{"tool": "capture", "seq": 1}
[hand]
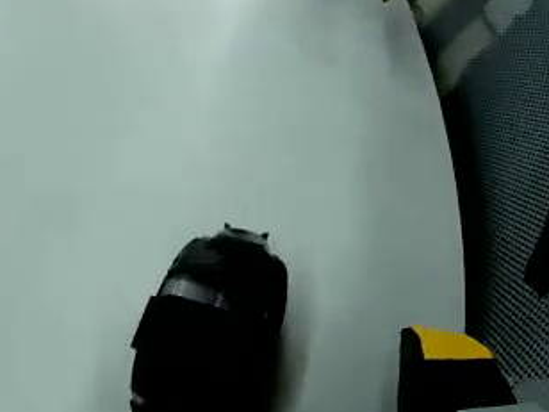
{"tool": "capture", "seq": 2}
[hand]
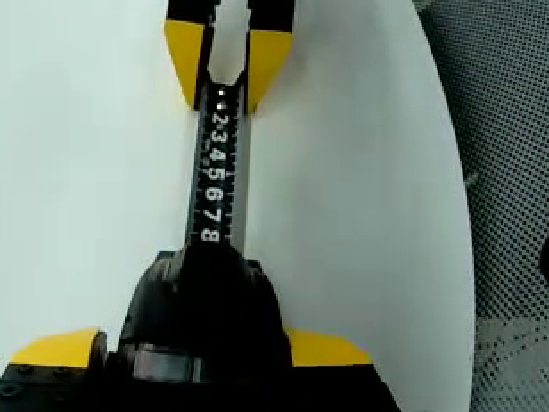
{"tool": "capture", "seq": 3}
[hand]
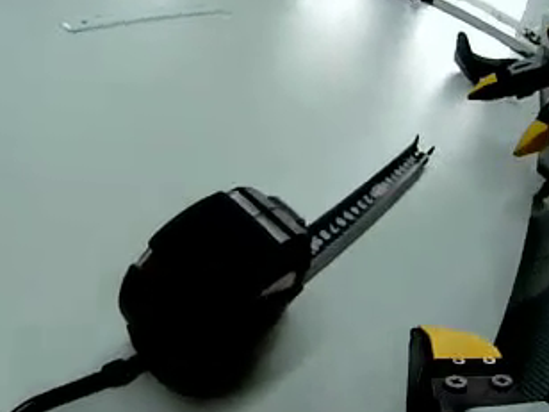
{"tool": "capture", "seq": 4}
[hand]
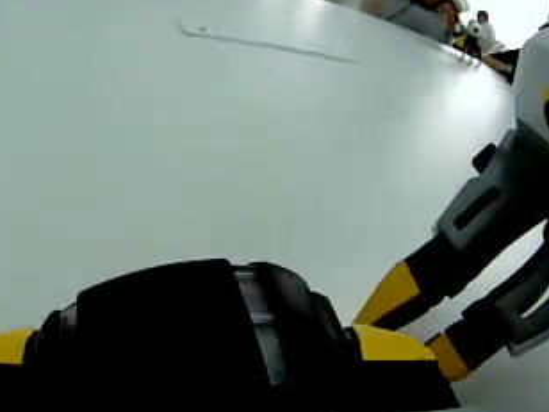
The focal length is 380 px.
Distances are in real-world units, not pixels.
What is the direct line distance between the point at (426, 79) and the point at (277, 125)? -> 21.6 inches.
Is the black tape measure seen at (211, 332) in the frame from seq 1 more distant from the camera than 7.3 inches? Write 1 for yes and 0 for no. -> 0
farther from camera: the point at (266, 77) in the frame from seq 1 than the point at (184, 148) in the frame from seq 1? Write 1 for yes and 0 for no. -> 1
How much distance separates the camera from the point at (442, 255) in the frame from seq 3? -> 11.6 inches.
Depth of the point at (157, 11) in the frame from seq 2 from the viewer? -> 8.8 inches.
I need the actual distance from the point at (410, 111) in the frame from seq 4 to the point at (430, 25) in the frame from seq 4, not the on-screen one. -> 43.7 inches.
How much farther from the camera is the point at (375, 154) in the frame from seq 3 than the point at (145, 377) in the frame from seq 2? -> 11.9 inches.
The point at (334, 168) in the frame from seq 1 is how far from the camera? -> 10.4 inches.
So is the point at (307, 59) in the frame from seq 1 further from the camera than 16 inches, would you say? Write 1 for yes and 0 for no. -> 0
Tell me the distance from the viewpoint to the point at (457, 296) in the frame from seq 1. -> 9.0 inches.
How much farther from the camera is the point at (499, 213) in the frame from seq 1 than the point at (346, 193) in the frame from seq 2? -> 2.8 inches.
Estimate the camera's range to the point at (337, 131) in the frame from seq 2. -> 8.5 inches.
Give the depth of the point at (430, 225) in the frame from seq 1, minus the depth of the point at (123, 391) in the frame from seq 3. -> 3.7 inches.
